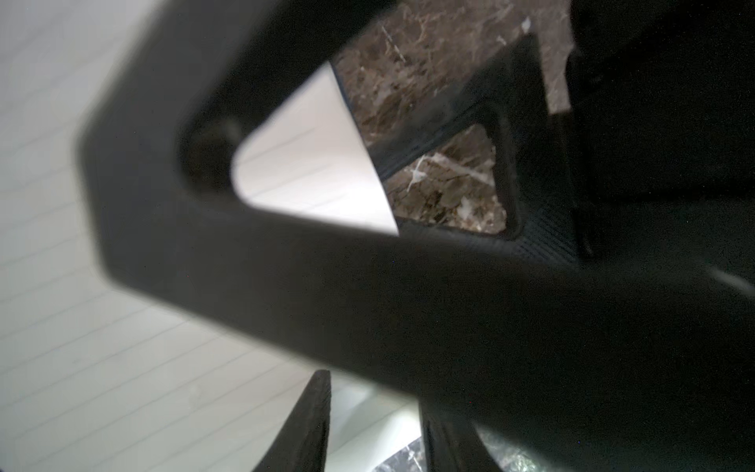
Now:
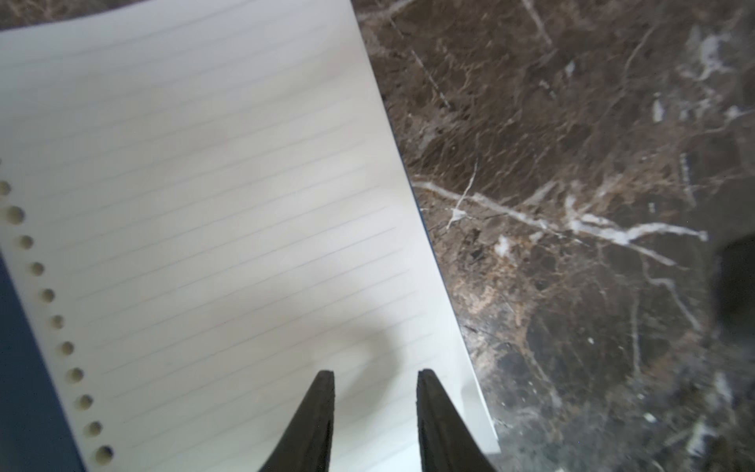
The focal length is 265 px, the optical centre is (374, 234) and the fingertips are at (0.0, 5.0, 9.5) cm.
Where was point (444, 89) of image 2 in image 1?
[398, 42]
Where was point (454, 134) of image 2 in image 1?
[411, 90]
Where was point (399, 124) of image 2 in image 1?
[351, 78]
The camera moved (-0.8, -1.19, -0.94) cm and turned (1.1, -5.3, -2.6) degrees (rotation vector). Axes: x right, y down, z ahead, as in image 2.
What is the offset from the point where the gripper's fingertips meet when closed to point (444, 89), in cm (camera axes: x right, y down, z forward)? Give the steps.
Match in image 1: (398, 42)
Lens distortion: small
With the camera's turn undone = (398, 42) rotated by (-1.1, 5.3, 2.6) degrees = (431, 49)
Shift in y = 49 - 89 = -40 px
Pixels from centre = 49 - 234 = -185 px
Depth = (focal length * move down - pixels from centre * move ahead) / shift = (265 * (-1.19) - (-185) * (-0.94)) / (-40) = (-315.35 - 173.9) / (-40) = -489.25 / (-40) = 12.2 cm
Right of the camera ~ 3.2 cm
Down from the camera ~ -6.3 cm
Offset = (right, down, depth) - fingertips = (3.2, -6.3, 12.2) - (0.0, 5.0, 9.5) = (3.2, -11.3, 2.7) cm
Between the fingers? no
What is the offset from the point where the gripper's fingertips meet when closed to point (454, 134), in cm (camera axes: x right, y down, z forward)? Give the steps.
Match in image 1: (411, 90)
Lens distortion: small
With the camera's turn undone = (411, 90) rotated by (-1.1, 5.3, 2.6) degrees = (442, 96)
Shift in y = 96 - 134 = -38 px
Pixels from centre = 96 - 234 = -138 px
Depth = (focal length * move down - pixels from centre * move ahead) / shift = (265 * (-1.19) - (-138) * (-0.94)) / (-38) = (-315.35 - 129.72) / (-38) = -445.07 / (-38) = 11.7 cm
Right of the camera ~ 3.5 cm
Down from the camera ~ -4.1 cm
Offset = (right, down, depth) - fingertips = (3.5, -4.1, 11.7) - (0.0, 5.0, 9.5) = (3.5, -9.1, 2.2) cm
Between the fingers? no
